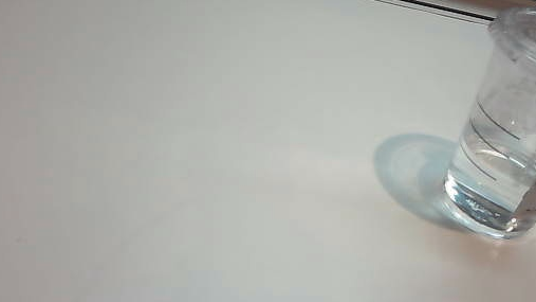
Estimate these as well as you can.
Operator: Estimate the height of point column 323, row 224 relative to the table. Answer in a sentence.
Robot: It's 0.0 cm up.
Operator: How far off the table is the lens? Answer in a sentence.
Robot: The camera is at 20.9 cm.
